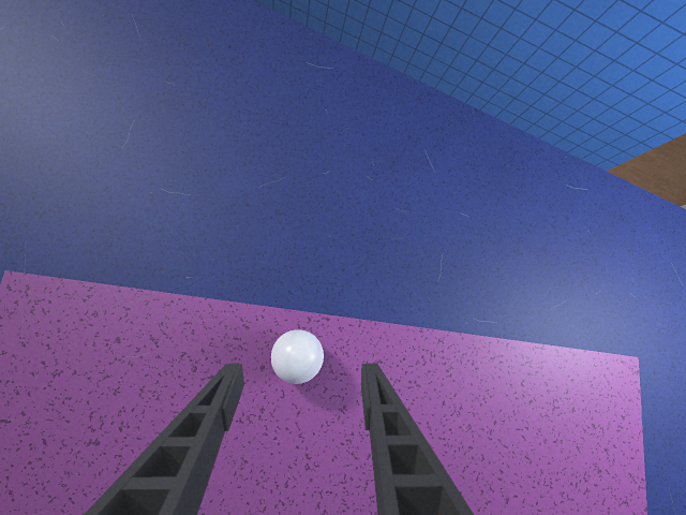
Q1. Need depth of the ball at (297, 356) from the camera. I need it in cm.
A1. 26.9cm

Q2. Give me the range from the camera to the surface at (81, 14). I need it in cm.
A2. 33.4cm

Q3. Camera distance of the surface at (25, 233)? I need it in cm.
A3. 29.0cm

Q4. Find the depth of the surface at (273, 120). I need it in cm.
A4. 35.0cm

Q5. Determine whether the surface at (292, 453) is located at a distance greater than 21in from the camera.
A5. no

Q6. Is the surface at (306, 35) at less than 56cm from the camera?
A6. yes

